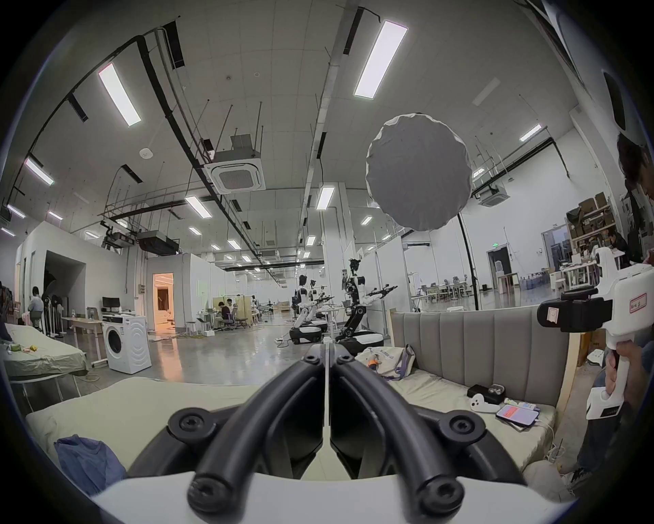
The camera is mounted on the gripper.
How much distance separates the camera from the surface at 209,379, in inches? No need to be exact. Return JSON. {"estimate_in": 80}
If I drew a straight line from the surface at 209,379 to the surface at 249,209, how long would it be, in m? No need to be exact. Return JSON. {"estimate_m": 6.81}
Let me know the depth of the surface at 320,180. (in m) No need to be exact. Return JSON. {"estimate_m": 6.62}
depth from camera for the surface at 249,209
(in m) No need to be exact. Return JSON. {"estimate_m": 7.44}
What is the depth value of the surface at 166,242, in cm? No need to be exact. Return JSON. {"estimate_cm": 535}
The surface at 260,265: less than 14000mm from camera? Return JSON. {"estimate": true}
